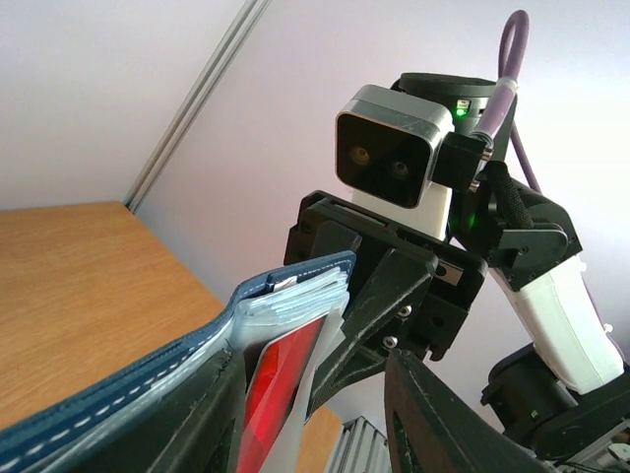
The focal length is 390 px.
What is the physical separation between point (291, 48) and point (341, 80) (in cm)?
12.1

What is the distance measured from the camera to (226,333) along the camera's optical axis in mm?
94

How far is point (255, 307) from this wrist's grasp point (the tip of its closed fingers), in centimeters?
2.2

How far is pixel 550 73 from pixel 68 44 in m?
0.759

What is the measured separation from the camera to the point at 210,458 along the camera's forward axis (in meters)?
0.076

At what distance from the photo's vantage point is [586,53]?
629 millimetres

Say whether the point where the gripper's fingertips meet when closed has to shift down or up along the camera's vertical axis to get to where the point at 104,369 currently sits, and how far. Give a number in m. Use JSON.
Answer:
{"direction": "down", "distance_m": 0.161}

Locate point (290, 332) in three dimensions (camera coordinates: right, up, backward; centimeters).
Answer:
(-0.6, -2.9, -11.5)

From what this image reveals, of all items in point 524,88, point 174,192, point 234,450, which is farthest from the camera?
point 174,192

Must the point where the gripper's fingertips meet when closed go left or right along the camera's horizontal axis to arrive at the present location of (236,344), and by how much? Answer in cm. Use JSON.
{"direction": "left", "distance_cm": 2.0}

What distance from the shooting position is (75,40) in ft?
1.802

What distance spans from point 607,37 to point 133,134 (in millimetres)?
867

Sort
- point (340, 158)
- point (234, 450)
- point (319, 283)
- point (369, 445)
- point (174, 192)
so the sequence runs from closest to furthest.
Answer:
point (234, 450) → point (319, 283) → point (340, 158) → point (369, 445) → point (174, 192)

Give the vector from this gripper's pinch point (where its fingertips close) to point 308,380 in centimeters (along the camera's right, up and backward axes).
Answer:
(-0.2, -1.5, -3.3)

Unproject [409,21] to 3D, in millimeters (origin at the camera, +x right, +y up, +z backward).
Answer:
(179, 388, -699)

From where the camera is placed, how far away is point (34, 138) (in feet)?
2.002

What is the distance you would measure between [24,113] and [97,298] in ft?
0.994

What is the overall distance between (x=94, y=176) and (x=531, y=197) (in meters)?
0.794

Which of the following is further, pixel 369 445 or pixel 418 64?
pixel 369 445

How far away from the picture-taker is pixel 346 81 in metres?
0.746

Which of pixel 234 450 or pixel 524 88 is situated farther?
pixel 524 88

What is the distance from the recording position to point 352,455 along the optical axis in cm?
73.7

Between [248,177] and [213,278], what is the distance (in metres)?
0.250

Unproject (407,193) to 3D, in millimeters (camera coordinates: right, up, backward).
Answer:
(41, 17, -166)

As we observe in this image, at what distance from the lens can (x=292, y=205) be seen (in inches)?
32.10

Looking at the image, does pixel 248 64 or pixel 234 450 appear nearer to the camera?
pixel 234 450

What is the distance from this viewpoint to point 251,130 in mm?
817
